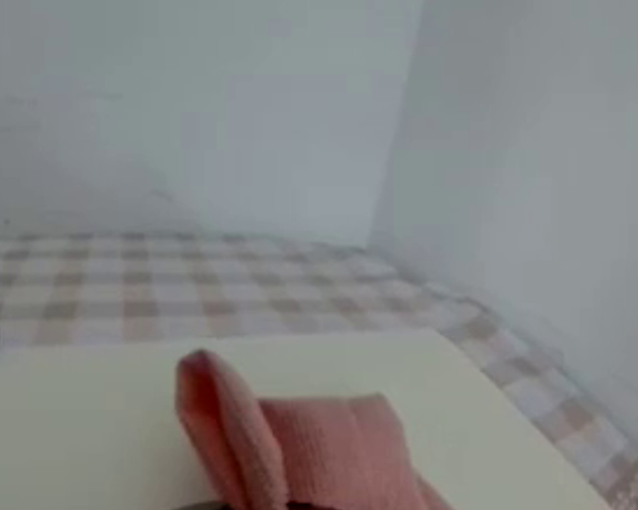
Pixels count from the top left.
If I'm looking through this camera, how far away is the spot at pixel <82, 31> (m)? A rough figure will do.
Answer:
0.40
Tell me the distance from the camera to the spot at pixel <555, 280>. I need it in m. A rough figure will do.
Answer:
0.42
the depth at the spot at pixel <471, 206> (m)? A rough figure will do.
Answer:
0.55
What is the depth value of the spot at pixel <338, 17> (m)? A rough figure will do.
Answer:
0.57
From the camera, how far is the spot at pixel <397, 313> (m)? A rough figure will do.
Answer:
0.43
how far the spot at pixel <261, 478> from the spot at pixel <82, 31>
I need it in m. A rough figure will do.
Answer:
0.59
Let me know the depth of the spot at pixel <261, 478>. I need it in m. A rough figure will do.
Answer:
0.08
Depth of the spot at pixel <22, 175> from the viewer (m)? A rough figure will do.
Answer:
0.42
